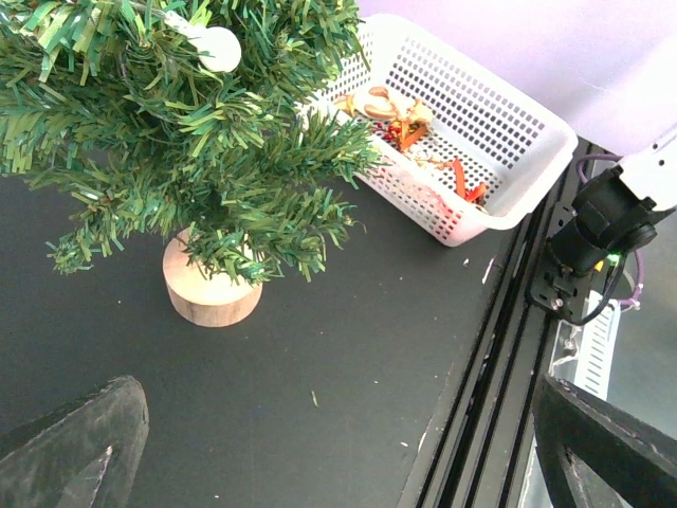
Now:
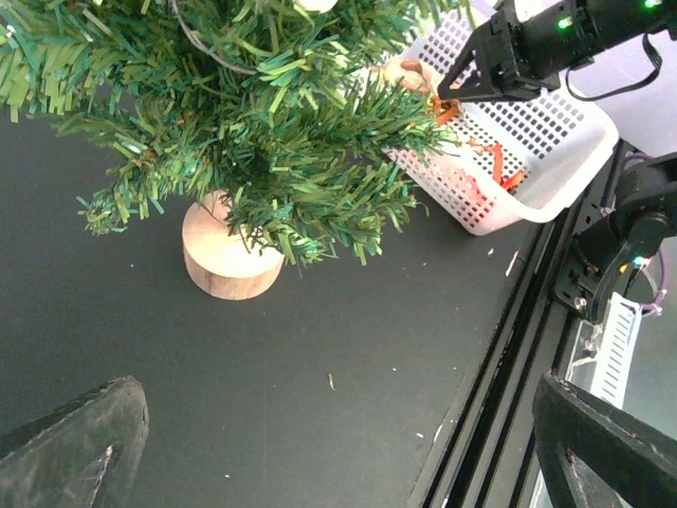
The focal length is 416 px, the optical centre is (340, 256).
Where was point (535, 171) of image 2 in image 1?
[506, 181]
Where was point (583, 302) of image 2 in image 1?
[559, 302]
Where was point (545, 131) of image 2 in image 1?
[510, 142]
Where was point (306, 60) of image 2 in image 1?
[222, 111]
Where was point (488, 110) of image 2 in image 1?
[455, 127]
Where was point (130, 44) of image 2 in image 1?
[85, 107]
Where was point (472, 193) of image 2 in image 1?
[439, 207]
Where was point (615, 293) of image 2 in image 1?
[592, 291]
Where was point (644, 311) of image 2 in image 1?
[623, 307]
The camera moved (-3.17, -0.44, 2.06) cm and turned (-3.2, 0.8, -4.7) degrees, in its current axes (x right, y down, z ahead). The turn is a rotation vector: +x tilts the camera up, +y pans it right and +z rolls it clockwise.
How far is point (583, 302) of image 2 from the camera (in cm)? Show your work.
In image 1: (559, 302)
Lens distortion: small
Without the rotation = (559, 302) rotated by (3.2, -0.8, 4.7) degrees = (547, 296)
Disparity in x = 547 - 583 = -36 px
Pixels from centre = 547 - 340 = 207 px
Depth = (focal length · move right - pixels from centre · move ahead) / disparity = (416 · (-3.17) - 207 · 2.06) / (-36) = (-1318.72 - 426.42) / (-36) = -1745.14 / (-36) = 48.5 cm
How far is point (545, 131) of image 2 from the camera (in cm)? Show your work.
In image 1: (510, 142)
Lens distortion: small
Without the rotation = (510, 142) rotated by (3.2, -0.8, 4.7) degrees = (516, 132)
Disparity in x = 516 - 545 = -29 px
Pixels from centre = 516 - 340 = 176 px
Depth = (focal length · move right - pixels from centre · move ahead) / disparity = (416 · (-3.17) - 176 · 2.06) / (-29) = (-1318.72 - 362.56) / (-29) = -1681.28 / (-29) = 58.0 cm
